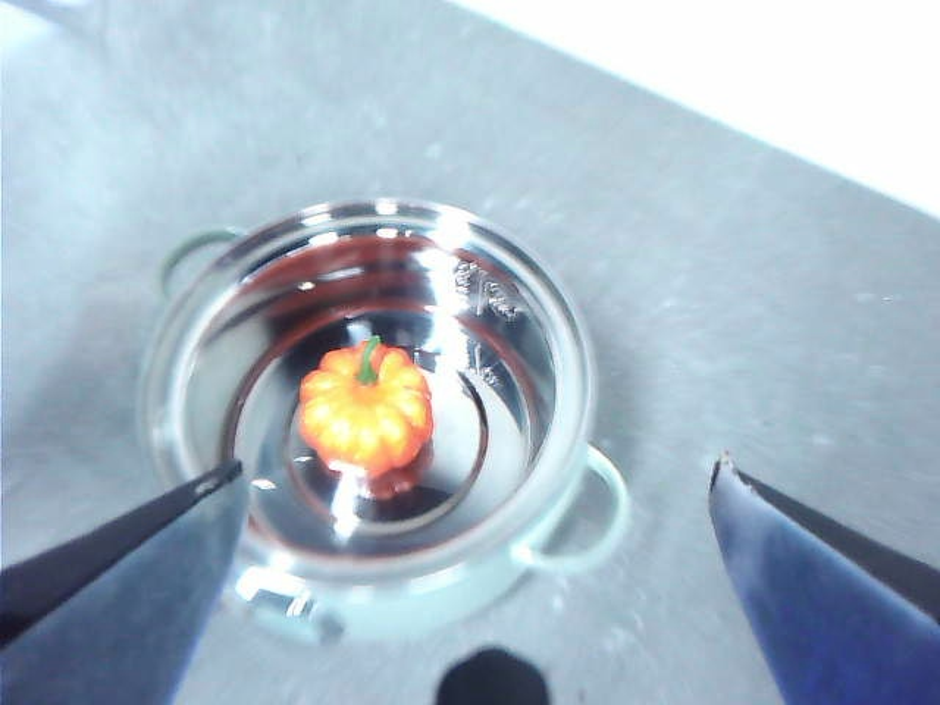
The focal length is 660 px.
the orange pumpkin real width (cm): 7.9
